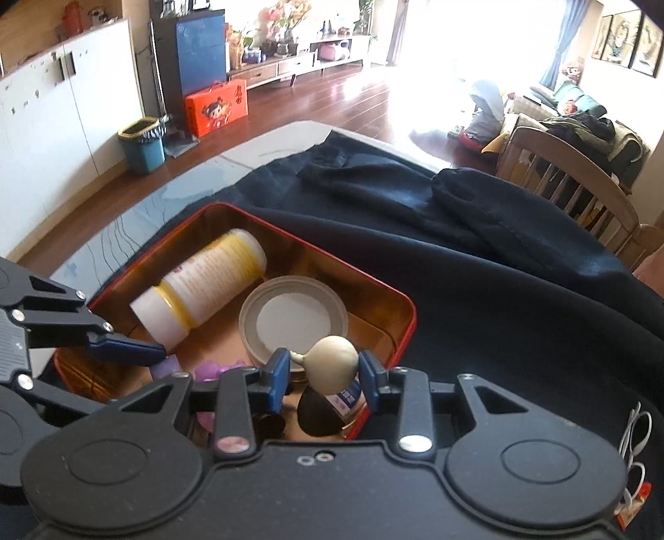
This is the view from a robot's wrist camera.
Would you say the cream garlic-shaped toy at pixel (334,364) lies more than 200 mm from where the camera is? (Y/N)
N
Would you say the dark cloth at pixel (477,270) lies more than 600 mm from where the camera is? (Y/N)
N
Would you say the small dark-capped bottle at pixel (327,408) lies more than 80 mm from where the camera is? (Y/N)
Y
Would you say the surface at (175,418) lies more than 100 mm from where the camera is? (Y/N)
N
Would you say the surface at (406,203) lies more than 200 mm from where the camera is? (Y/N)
Y
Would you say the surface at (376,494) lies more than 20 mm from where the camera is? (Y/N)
Y
